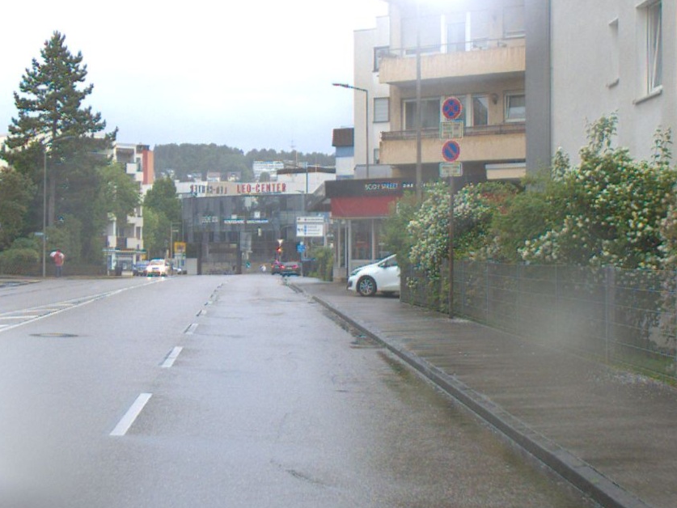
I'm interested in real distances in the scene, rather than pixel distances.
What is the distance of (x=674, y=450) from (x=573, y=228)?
8.14m

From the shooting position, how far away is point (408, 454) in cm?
967

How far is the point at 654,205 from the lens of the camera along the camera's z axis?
1692cm

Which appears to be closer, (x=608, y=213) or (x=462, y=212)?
(x=608, y=213)

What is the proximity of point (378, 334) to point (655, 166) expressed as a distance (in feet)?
16.6

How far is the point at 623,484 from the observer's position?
8.20 m

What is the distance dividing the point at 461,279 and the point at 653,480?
18151mm

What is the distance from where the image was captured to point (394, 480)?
8443 mm

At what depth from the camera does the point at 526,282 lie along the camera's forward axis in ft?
67.1

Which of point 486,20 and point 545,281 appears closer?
point 545,281

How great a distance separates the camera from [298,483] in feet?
27.6

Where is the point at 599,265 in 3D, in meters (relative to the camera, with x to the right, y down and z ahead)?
(3.28, 0.14, 16.72)

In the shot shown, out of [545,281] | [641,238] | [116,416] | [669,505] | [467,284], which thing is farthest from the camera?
[467,284]

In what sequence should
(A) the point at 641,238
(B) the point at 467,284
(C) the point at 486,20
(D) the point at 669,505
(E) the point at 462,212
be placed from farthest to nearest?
(C) the point at 486,20
(E) the point at 462,212
(B) the point at 467,284
(A) the point at 641,238
(D) the point at 669,505

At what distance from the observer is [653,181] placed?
1706 cm

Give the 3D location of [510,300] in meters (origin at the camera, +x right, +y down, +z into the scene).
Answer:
(2.80, 0.72, 21.62)

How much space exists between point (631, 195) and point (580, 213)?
68 centimetres

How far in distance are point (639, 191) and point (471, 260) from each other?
867 cm

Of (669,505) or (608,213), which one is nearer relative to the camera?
(669,505)

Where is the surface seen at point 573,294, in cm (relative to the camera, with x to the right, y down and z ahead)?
(310, 51, 1753)

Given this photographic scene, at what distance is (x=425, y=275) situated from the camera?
31035 mm

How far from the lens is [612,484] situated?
824 centimetres

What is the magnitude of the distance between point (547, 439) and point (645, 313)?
15.0 ft
